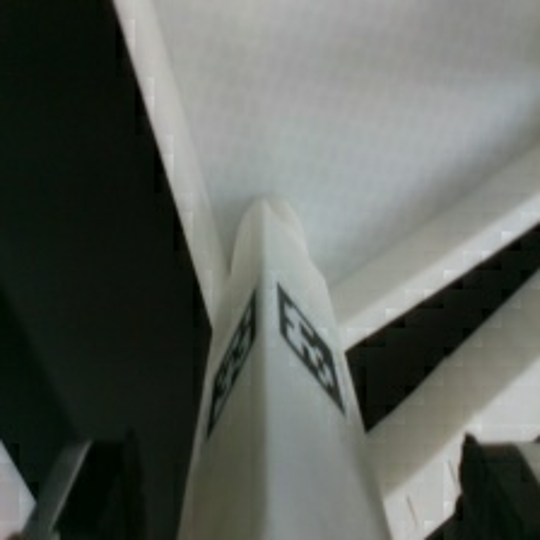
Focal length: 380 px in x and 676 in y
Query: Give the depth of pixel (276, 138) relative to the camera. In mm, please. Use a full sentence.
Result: Seen from the camera, pixel (276, 138) lies at a depth of 169 mm.
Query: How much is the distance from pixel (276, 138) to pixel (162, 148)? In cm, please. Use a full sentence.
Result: Pixel (276, 138) and pixel (162, 148) are 5.1 cm apart.
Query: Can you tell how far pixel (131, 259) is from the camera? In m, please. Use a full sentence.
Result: Seen from the camera, pixel (131, 259) lies at a depth of 0.178 m.
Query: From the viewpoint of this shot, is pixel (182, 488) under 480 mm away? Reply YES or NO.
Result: YES
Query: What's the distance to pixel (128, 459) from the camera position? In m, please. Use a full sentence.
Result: Looking through the camera, pixel (128, 459) is about 0.082 m away.
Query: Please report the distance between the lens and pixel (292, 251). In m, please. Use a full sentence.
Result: The camera is separated from pixel (292, 251) by 0.134 m.
